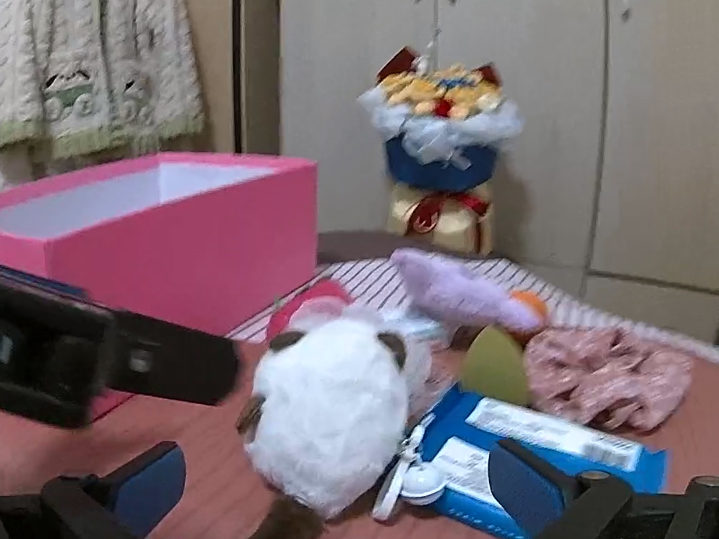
> 39 millimeters wide hole, the white plush located at 328,433 pass or not
No
> 18 millimeters wide hole, the purple plush located at 441,287 pass or not
No
> The purple plush located at 441,287 length? In mm, please.
105 millimeters
> Taking depth into account, what's the distance between the purple plush located at 441,287 and the white plush located at 328,433? In mm, please.
171 millimeters
